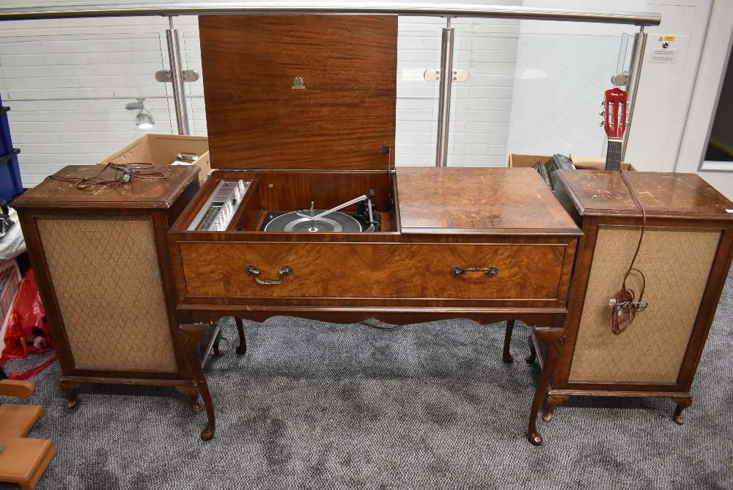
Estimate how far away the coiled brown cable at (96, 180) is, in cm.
163.6
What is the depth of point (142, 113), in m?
2.650
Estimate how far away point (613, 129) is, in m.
1.746
